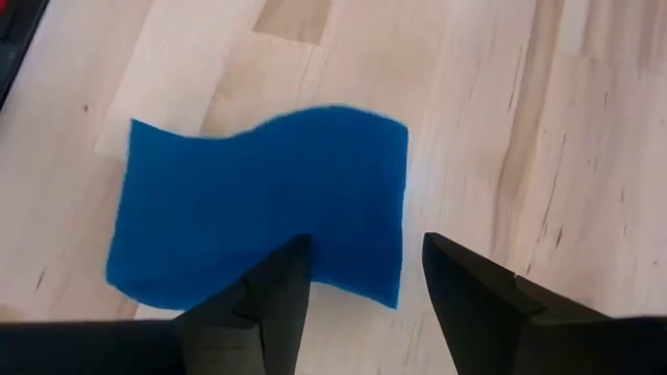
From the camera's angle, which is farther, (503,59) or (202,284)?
(503,59)

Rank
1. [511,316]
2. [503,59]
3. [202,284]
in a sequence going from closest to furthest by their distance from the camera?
1. [511,316]
2. [202,284]
3. [503,59]

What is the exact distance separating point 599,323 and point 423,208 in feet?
0.283

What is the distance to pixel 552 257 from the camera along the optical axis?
0.122 m

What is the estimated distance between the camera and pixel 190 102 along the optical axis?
14.4cm

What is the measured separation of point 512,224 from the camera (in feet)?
0.411

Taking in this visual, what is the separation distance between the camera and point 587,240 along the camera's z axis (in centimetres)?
12.2

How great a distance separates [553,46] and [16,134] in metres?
0.232

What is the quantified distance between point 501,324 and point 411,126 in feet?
0.286

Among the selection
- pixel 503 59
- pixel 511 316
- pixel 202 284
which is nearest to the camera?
pixel 511 316

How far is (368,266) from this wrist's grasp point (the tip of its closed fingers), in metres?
0.009

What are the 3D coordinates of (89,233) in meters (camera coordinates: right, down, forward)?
(-0.103, 0.019, 0.137)

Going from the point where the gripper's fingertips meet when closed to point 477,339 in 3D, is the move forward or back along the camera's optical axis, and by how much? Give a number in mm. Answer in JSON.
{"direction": "back", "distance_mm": 37}

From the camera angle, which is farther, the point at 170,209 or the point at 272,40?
the point at 272,40

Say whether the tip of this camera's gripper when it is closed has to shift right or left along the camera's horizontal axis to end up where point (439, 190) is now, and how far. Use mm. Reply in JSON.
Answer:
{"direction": "right", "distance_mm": 27}

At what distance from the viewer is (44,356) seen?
0.116ft

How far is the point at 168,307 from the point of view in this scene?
0.117 m

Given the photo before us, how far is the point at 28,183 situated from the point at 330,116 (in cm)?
13.4

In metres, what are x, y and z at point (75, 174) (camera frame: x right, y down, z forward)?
(-0.112, -0.006, 0.142)

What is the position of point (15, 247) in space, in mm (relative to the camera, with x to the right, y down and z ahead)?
(-134, 25, 138)

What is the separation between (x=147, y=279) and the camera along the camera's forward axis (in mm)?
118

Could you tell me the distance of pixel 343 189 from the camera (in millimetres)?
117

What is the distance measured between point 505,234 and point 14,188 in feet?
0.663

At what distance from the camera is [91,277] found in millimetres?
134

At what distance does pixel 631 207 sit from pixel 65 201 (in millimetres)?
223

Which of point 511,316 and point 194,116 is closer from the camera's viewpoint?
point 511,316

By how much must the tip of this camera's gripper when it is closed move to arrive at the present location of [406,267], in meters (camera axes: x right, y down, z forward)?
(0.014, 0.011, 0.016)
